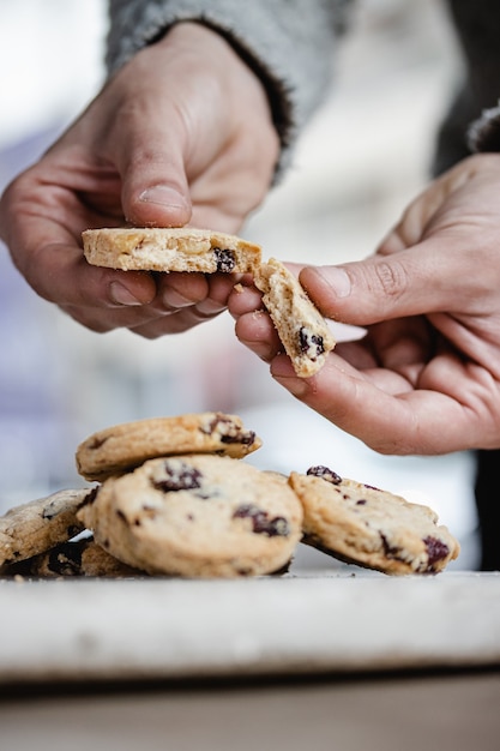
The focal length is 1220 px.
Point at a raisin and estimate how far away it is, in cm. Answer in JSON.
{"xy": [263, 521], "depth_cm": 37.9}
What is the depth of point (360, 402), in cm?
48.2
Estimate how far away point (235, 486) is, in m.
0.39
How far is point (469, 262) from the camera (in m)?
0.50
